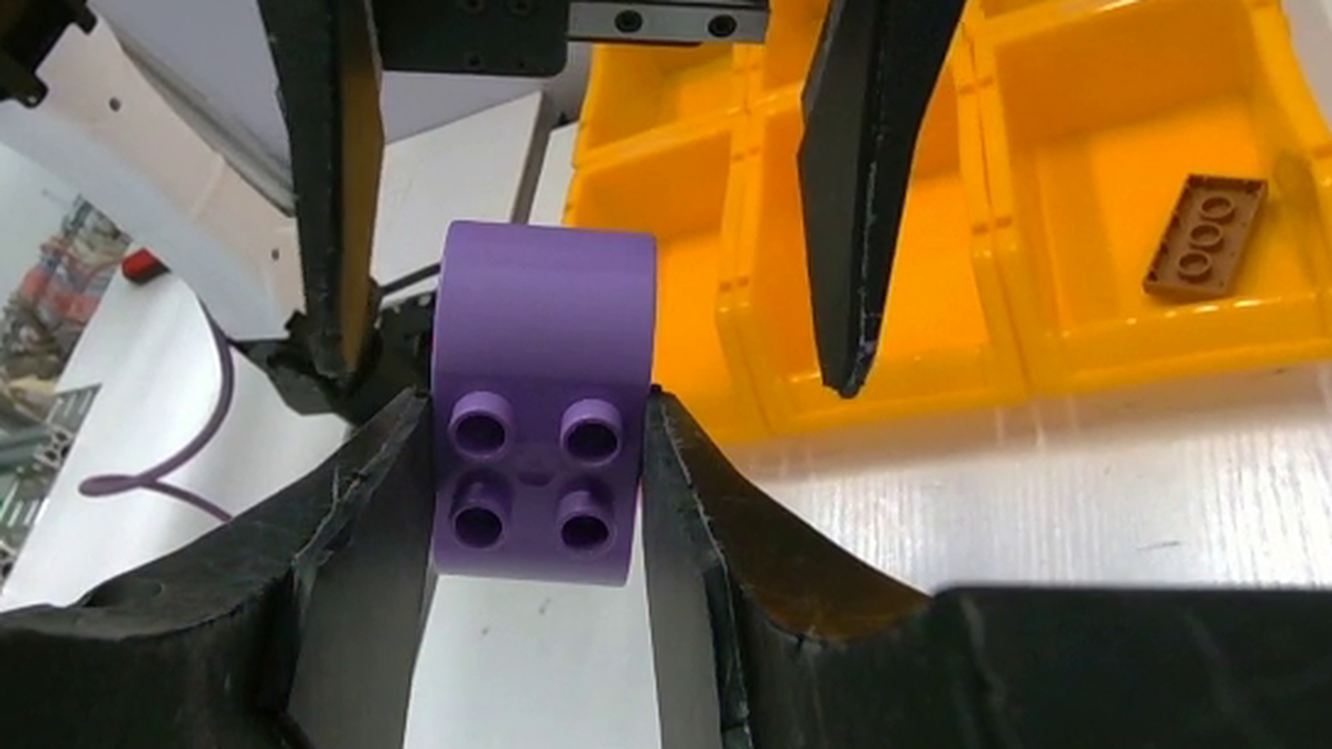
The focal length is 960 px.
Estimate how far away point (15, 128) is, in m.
0.430
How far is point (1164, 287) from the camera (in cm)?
41.9
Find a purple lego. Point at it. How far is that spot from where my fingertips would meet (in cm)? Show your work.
Where the fingertips would meet: pixel (538, 409), depth ≈ 14.9 cm
Purple lego: pixel (544, 321), depth ≈ 13.6 cm
Ahead = object depth - fingertip depth = 13.6 - 14.9 = -1.3 cm
Right of the fingertips ≈ 0.1 cm
Down from the fingertips ≈ -1.4 cm
Straight-line distance = sqrt(ahead^2 + right^2 + down^2) = sqrt((-1.3)^2 + 0.1^2 + (-1.4)^2) = 1.9 cm
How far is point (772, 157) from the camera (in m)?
0.525
